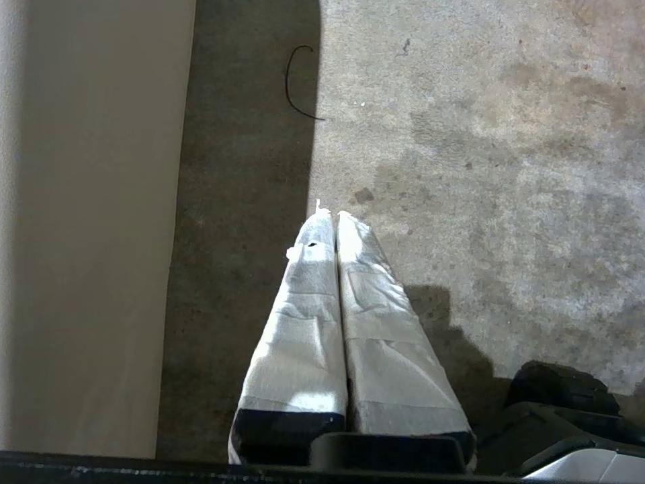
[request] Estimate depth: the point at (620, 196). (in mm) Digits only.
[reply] 589
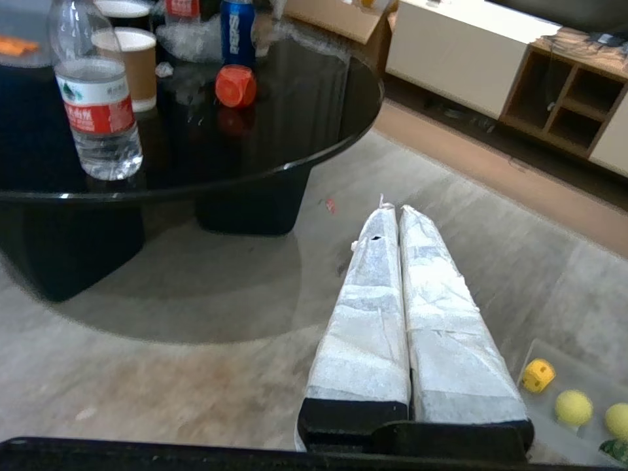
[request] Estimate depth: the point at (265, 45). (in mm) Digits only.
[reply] 957
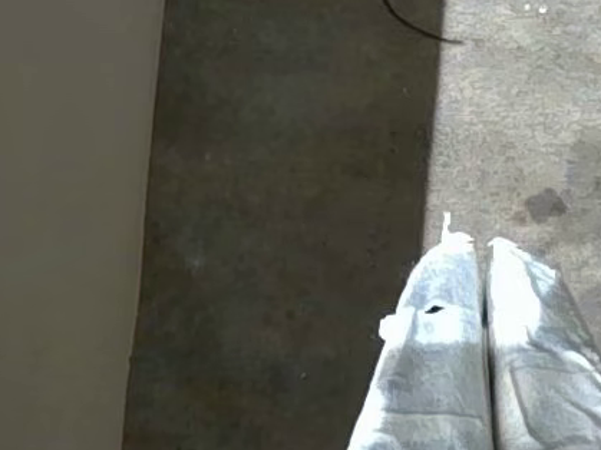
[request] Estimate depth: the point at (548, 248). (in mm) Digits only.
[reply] 544
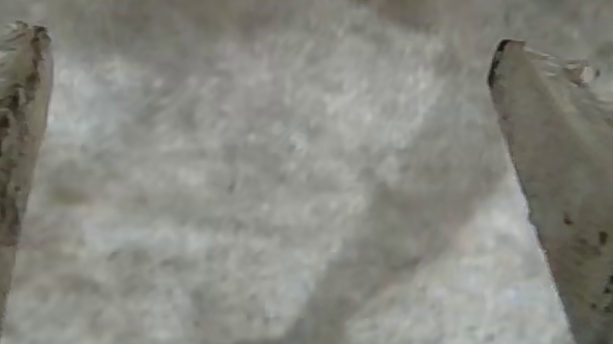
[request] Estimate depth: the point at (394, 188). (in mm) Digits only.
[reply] 243
